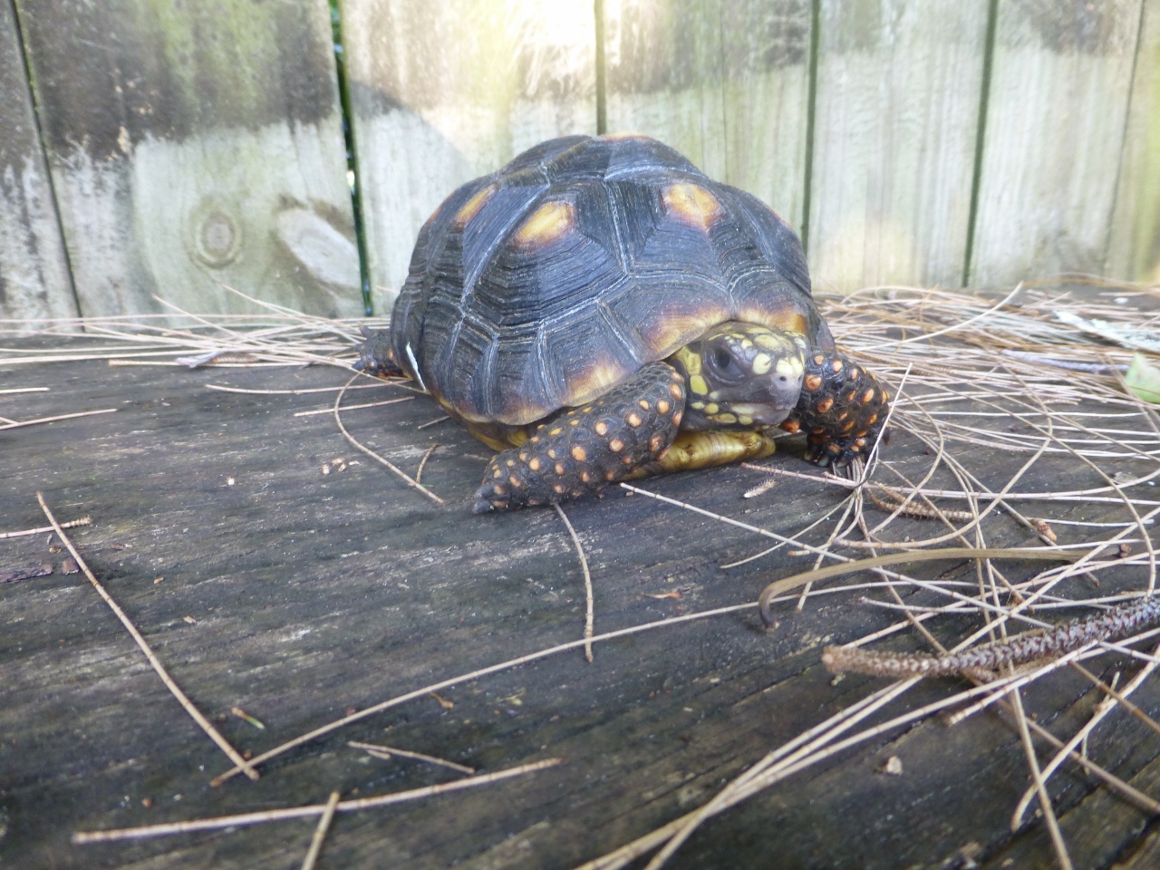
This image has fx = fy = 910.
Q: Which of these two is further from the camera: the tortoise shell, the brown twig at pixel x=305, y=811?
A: the tortoise shell
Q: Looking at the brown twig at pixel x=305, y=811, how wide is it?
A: roughly 0.2 centimetres
